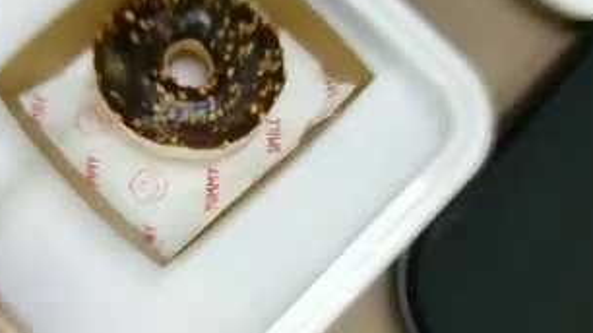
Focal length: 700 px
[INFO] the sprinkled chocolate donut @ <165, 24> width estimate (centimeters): 8.9
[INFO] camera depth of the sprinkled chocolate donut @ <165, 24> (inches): 13.1
